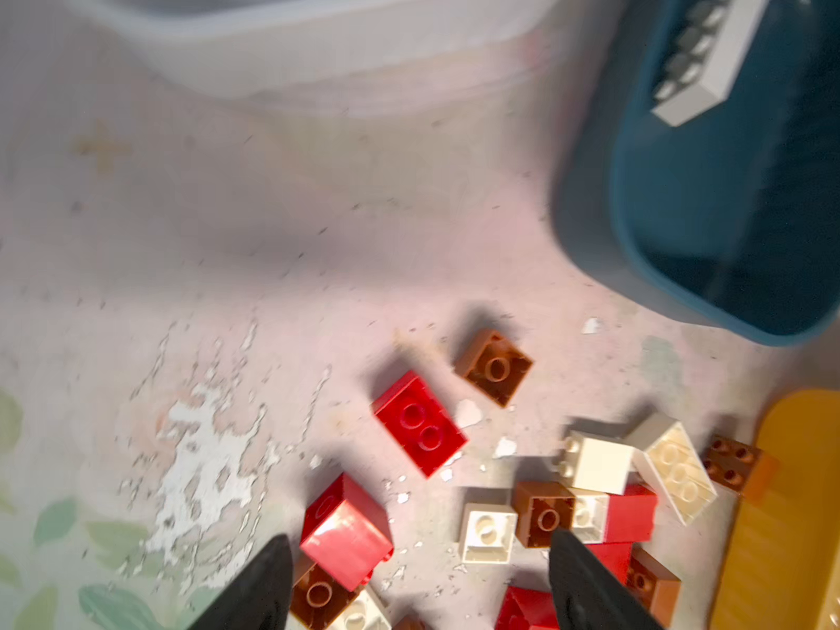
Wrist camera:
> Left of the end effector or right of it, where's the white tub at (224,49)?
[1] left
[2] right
1
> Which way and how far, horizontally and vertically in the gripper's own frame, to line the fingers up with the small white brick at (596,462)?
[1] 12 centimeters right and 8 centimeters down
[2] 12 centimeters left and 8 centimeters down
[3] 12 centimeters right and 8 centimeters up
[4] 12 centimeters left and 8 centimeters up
1
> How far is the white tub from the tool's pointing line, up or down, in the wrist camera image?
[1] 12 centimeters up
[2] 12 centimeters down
1
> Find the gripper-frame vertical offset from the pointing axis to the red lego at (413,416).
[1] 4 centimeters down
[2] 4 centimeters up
1
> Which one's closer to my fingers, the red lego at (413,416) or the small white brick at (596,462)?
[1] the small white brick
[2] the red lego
2
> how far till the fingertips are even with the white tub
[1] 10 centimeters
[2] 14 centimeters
1
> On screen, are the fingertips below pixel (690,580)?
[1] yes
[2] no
2
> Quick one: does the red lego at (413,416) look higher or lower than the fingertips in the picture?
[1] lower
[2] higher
2
